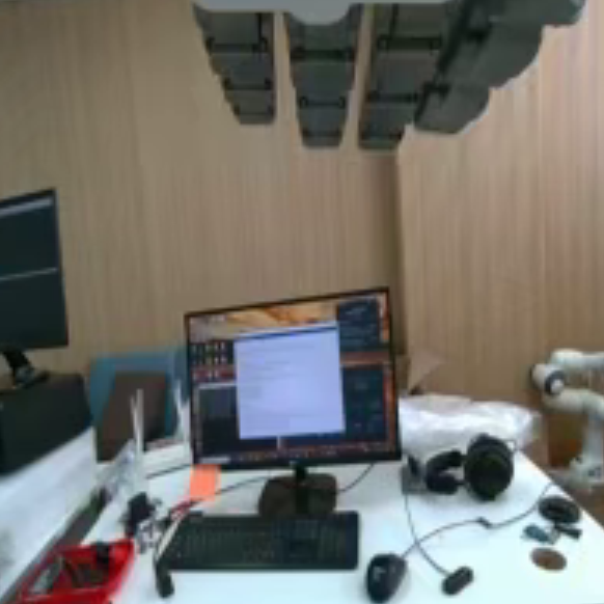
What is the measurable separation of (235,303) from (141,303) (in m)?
0.602

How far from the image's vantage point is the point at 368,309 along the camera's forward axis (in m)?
1.047

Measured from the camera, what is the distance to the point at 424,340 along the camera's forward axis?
2.494m

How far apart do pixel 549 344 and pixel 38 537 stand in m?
2.679

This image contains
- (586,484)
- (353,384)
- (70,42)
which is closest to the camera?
(353,384)

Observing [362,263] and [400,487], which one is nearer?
[400,487]

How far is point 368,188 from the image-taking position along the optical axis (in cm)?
265.1

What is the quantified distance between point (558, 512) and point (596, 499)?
6.145ft

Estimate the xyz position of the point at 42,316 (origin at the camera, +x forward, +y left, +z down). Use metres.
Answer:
(1.133, 0.703, 0.029)

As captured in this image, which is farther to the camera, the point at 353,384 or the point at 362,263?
the point at 362,263

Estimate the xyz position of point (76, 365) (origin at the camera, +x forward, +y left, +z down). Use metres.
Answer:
(2.719, 1.463, 0.313)

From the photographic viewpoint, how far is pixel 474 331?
2.498 m

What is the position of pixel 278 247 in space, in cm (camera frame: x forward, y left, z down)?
(268.3, 14.7, -25.6)

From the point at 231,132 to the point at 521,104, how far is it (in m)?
1.694

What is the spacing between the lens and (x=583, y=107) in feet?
8.243

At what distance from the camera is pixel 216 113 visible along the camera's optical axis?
264.9 cm

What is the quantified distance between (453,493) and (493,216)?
5.827 ft

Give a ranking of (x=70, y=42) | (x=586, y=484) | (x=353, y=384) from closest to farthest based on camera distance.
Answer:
(x=353, y=384)
(x=586, y=484)
(x=70, y=42)

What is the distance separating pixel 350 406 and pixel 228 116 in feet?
6.568

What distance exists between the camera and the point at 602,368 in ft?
7.818

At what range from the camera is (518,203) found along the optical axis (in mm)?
2468

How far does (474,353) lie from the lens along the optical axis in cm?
250.4
